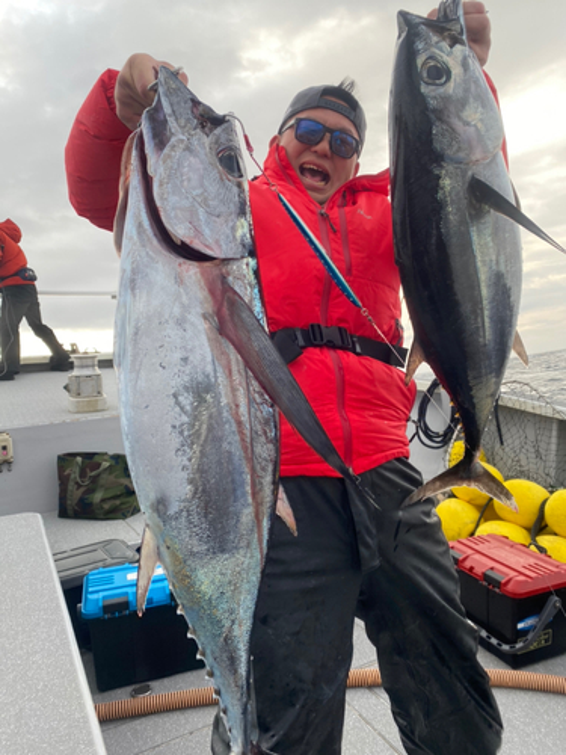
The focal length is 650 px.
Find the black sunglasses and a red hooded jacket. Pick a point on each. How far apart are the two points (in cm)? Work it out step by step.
Black sunglasses: at (319, 133), depth ≈ 126.0 cm
Red hooded jacket: at (295, 286), depth ≈ 115.0 cm
Offset across the image ≈ 31.4 cm
Depth offset = 126.0 − 115.0 = 11.0 cm
Distance = √(offset across the image² + depth offset²) = √(31.4² + 11.0²) = 33.3 cm
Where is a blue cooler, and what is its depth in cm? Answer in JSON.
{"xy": [133, 631], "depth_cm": 172.4}
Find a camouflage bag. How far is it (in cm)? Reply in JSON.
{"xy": [95, 486], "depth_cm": 264.7}
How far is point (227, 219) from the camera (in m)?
0.85
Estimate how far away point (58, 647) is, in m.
1.13
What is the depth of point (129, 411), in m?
0.79
